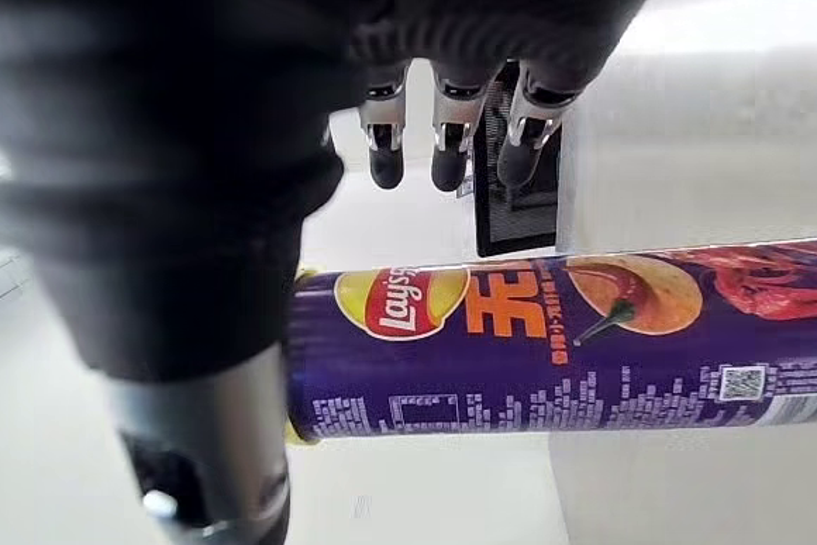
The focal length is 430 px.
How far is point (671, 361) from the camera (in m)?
0.098
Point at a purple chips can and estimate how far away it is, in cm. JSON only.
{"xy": [721, 335], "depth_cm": 9.8}
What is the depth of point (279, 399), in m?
0.072
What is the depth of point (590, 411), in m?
0.102
